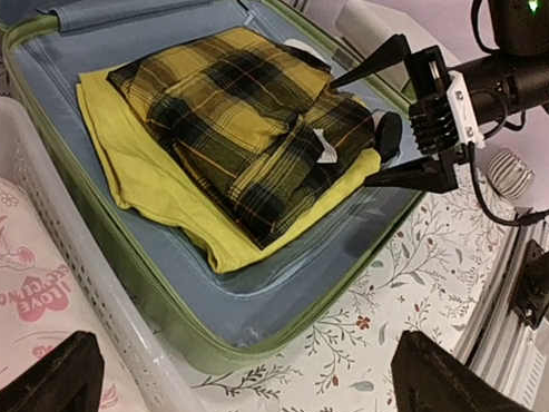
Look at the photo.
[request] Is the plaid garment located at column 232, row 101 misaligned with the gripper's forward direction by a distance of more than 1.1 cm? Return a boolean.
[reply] True
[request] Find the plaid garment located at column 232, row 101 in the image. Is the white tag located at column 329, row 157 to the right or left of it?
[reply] right
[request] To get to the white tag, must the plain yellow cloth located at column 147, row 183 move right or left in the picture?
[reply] right
